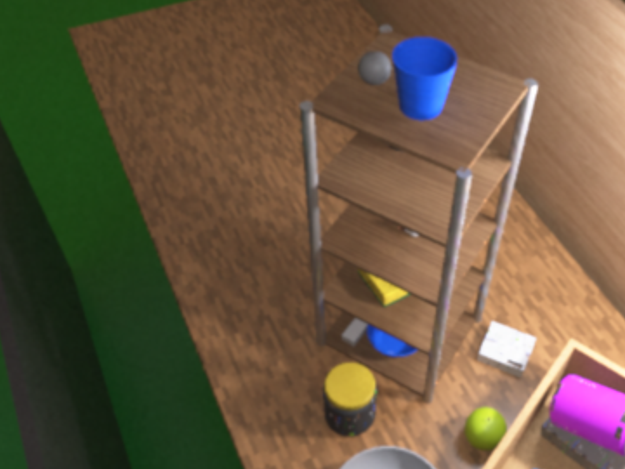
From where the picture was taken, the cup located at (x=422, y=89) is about 0.87 metres away.
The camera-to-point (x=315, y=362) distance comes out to 1.34 metres.
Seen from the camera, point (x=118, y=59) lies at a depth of 1.93 metres.
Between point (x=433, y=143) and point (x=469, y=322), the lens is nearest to point (x=433, y=143).
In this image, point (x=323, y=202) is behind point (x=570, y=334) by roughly 0.24 metres.
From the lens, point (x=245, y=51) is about 1.94 metres away.
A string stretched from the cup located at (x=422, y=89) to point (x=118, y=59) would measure 1.25 metres.
